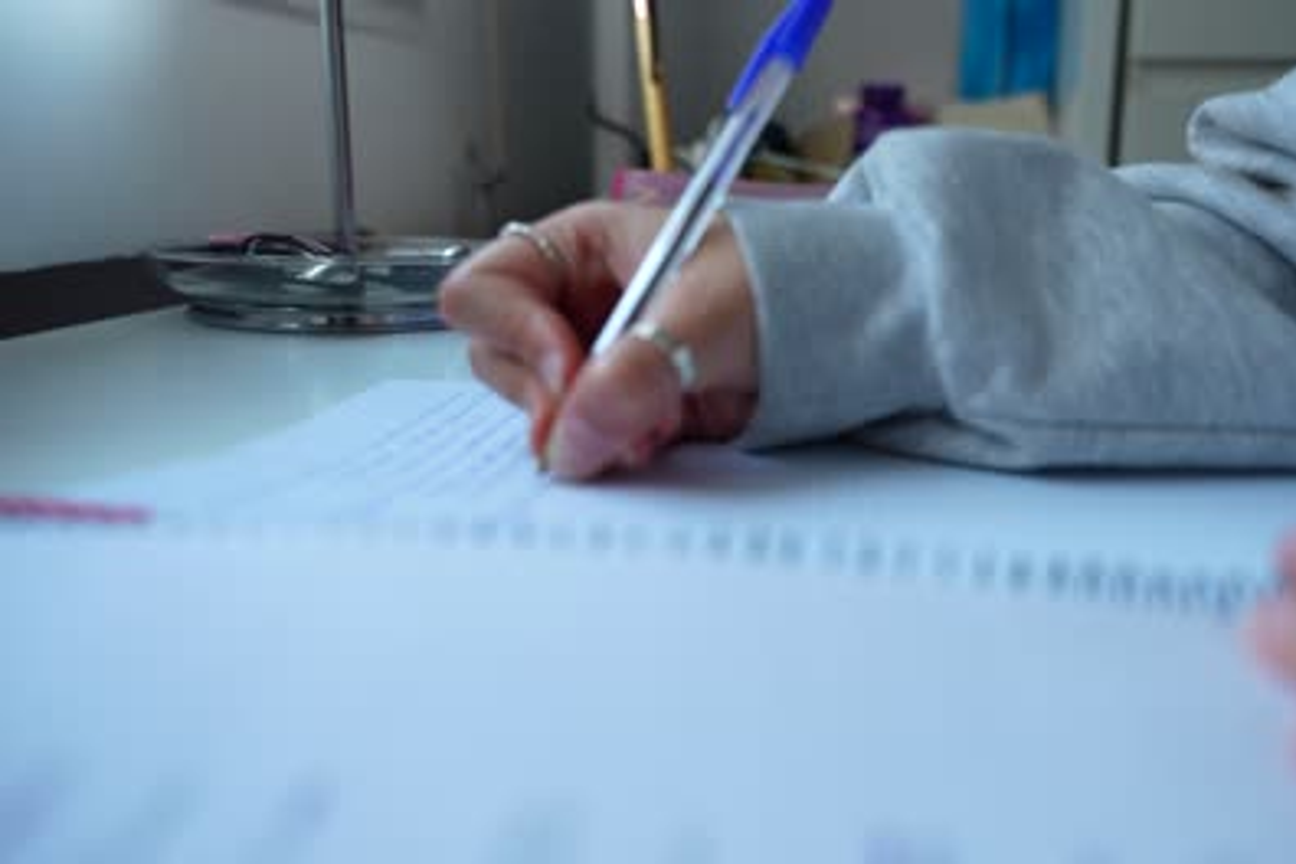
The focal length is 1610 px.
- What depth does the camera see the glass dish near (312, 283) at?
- Roughly 78.4 cm from the viewpoint.
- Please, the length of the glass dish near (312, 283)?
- It's 15.5 cm long.
